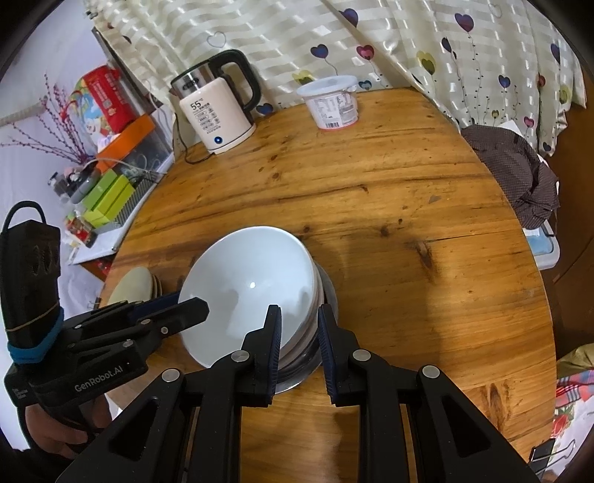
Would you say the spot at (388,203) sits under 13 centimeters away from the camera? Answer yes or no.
no
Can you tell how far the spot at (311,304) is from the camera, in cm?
12.5 centimeters
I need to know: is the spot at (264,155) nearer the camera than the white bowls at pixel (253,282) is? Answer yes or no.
no
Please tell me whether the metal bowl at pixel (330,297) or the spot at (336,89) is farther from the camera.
the spot at (336,89)
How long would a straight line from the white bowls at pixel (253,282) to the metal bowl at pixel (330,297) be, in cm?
6.2 centimeters
